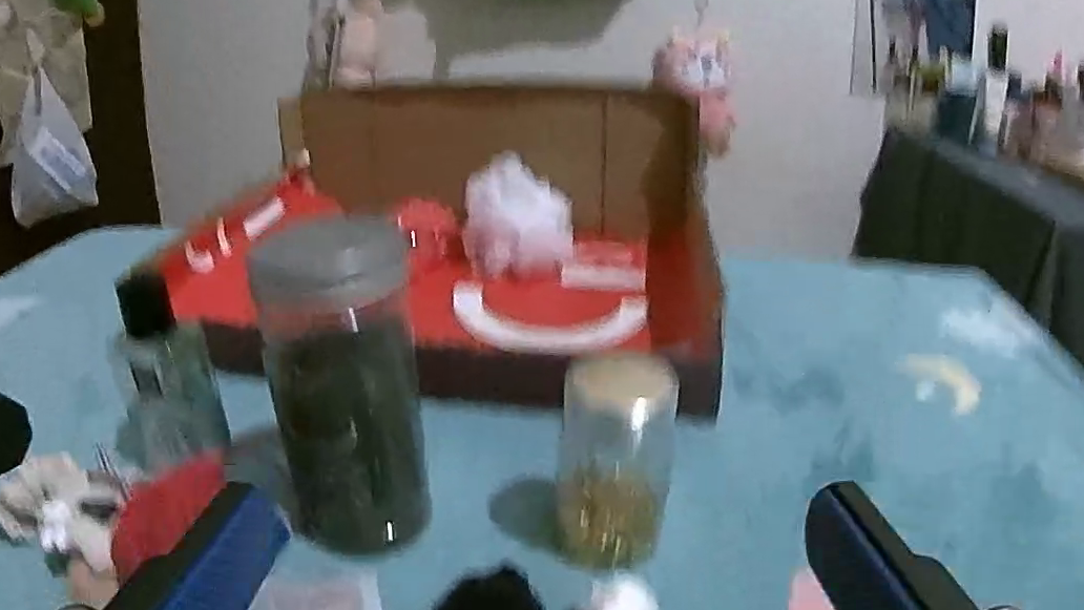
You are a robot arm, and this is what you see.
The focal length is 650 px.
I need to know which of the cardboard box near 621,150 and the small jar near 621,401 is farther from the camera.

cardboard box

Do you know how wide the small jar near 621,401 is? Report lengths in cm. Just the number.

4

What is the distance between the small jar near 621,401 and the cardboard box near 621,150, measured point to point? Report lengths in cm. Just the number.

35

